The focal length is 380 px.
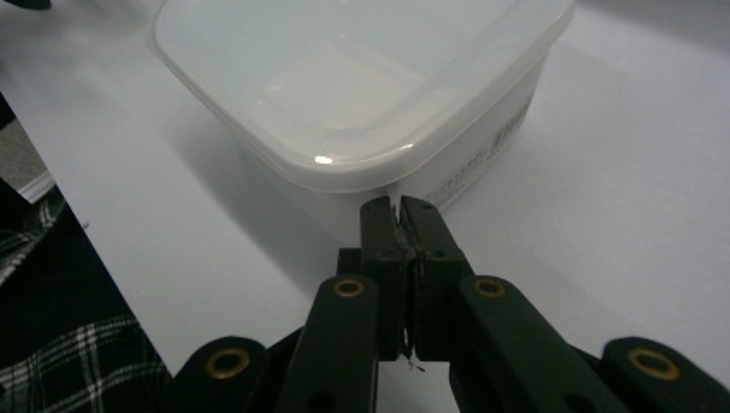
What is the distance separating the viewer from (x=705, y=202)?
0.14 metres

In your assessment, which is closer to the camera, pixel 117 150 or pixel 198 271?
pixel 198 271

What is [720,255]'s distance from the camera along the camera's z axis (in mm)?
131

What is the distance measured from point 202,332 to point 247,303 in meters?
0.02

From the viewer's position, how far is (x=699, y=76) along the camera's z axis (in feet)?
0.55

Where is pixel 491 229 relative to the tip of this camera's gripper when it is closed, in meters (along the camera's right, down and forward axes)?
(0.042, 0.003, 0.036)

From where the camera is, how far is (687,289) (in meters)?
0.13

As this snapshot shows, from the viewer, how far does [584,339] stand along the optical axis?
12.6 centimetres

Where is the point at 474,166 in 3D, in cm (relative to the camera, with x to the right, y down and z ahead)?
(4.2, -1.5, 14.2)

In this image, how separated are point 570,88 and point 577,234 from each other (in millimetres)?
75

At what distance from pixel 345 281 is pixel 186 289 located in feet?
0.37

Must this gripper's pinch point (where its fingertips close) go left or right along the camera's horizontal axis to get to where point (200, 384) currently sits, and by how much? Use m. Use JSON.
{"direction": "left", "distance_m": 0.031}

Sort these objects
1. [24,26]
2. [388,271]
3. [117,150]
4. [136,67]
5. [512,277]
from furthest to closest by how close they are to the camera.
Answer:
[24,26] → [136,67] → [117,150] → [512,277] → [388,271]

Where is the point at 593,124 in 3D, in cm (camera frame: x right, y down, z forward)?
(10.1, -3.6, 16.4)

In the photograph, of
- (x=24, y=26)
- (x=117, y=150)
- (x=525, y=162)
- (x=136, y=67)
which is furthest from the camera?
(x=24, y=26)

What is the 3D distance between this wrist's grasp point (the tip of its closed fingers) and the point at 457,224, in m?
0.05

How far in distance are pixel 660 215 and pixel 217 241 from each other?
0.18m

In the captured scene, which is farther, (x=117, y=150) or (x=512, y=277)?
(x=117, y=150)

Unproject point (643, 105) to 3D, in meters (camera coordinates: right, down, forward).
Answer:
(0.123, -0.044, 0.164)

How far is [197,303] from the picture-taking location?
0.505ft

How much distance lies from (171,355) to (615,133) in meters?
0.20

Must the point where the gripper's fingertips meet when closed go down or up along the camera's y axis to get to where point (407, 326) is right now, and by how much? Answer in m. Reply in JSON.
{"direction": "down", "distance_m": 0.019}

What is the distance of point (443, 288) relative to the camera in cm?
7.5

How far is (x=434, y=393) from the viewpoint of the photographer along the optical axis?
12.6 cm

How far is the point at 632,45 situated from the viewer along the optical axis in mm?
180

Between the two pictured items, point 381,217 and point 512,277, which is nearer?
point 381,217

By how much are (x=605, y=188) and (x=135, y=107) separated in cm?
24.3
